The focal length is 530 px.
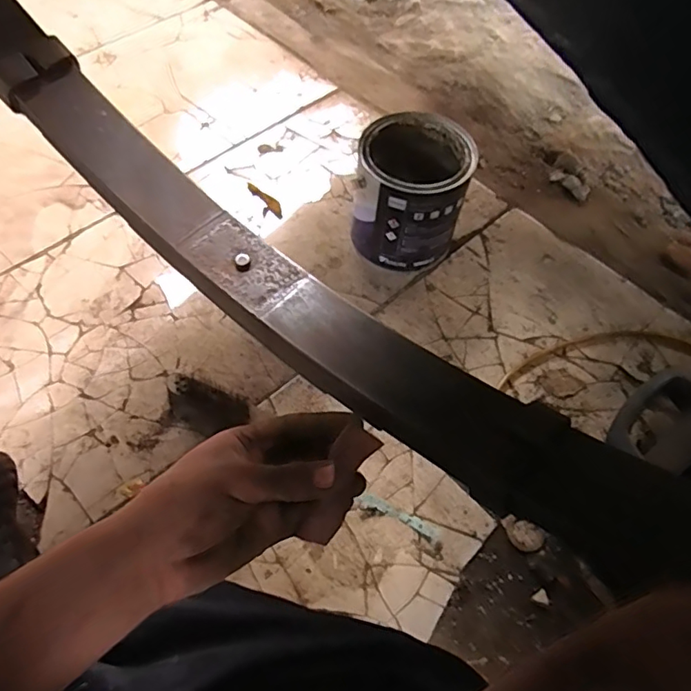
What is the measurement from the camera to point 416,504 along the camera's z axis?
601 millimetres

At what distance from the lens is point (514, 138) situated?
2.945ft

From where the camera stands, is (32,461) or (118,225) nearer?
(32,461)

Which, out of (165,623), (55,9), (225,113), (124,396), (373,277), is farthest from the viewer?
(55,9)

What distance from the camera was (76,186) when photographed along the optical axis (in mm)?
804

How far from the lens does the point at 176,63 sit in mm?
961

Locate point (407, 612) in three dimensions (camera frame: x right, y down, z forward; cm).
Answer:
(6.5, 27.9, 54.4)

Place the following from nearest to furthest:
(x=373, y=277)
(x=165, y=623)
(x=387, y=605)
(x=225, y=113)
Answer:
(x=165, y=623) → (x=387, y=605) → (x=373, y=277) → (x=225, y=113)

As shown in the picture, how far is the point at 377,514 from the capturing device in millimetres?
592

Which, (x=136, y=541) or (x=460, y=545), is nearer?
(x=136, y=541)

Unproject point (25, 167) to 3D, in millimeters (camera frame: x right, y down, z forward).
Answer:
(-499, -277, 815)

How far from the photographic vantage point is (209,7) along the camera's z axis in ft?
3.496

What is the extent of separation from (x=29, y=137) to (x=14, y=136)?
25 mm

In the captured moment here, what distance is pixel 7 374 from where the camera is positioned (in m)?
0.647

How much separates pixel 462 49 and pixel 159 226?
2.562ft

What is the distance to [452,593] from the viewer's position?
55.8cm

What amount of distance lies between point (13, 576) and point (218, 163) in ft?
2.348

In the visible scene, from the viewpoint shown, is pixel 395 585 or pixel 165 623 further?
pixel 395 585

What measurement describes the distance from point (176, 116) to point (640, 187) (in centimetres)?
76.5

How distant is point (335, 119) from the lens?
3.006ft

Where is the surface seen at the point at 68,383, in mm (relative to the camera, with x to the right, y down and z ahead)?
(-348, 47, 649)

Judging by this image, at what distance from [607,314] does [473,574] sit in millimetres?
389

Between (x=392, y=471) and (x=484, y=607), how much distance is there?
17.1 centimetres
